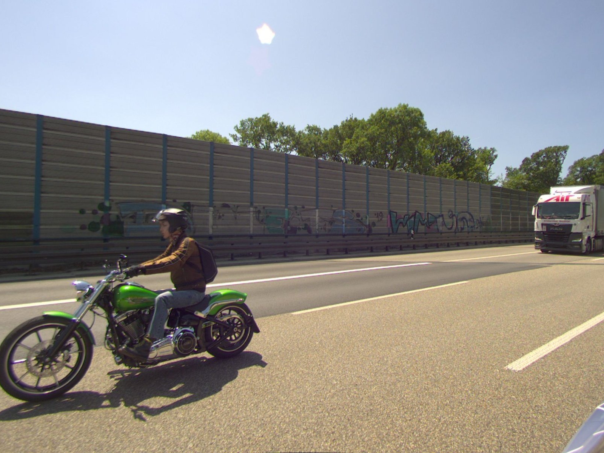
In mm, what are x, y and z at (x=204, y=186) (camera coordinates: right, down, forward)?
(-4098, -1644, 15909)

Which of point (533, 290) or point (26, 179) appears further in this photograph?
point (26, 179)

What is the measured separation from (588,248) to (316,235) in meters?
15.5

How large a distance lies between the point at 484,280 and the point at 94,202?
12873 mm

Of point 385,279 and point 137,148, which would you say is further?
point 137,148

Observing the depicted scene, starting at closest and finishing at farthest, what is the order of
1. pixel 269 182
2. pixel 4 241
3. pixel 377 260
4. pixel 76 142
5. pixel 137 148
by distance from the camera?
pixel 4 241 → pixel 76 142 → pixel 137 148 → pixel 377 260 → pixel 269 182

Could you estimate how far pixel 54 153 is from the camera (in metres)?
12.6

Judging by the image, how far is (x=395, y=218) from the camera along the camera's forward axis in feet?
78.4

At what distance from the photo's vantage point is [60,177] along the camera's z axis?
41.6 feet

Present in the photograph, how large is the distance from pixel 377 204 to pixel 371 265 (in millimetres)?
9144

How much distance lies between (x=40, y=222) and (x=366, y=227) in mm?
15782

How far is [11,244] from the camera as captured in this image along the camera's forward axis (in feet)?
38.8

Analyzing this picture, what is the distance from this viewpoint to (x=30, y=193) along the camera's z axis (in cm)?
1214

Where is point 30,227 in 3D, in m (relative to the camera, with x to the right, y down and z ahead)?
(-8.68, 0.03, 12.12)

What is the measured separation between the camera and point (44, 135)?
1239cm

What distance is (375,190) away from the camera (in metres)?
22.8

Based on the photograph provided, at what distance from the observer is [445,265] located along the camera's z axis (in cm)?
1408

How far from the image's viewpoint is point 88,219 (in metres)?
13.2

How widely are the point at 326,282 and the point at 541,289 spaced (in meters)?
5.12

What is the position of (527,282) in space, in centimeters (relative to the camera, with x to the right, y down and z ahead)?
(607, 145, 998)

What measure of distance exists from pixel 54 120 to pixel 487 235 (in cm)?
3081

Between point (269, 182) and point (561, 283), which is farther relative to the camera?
point (269, 182)

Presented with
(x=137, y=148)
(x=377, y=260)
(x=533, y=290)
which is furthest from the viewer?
(x=377, y=260)
